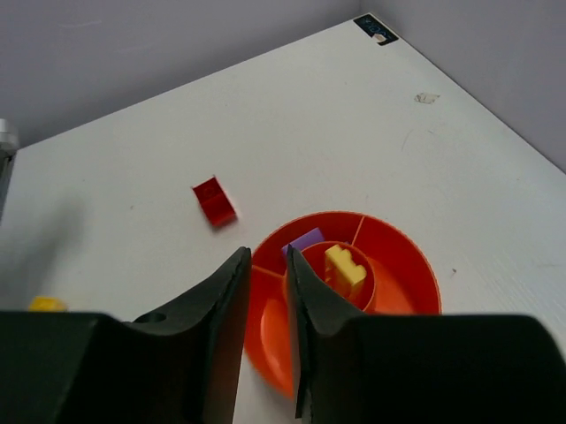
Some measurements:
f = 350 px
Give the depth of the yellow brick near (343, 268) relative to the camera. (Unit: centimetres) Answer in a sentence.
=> In this image, the depth of the yellow brick near (343, 268) is roughly 23.1 cm.
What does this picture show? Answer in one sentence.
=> A black two-fingered gripper is above a white surface with a round orange-red divided dish holding yellow and purple blocks, and a red block lies outside the dish.
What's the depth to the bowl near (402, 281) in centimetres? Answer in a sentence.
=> The distance from the camera to the bowl near (402, 281) is 28.9 cm.
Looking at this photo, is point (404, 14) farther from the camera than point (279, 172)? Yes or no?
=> Yes.
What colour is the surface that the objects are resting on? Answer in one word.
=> White
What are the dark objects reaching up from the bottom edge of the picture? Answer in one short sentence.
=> They are the two black fingers of a gripper.
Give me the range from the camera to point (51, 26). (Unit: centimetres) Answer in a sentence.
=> The depth at point (51, 26) is 53.9 cm.
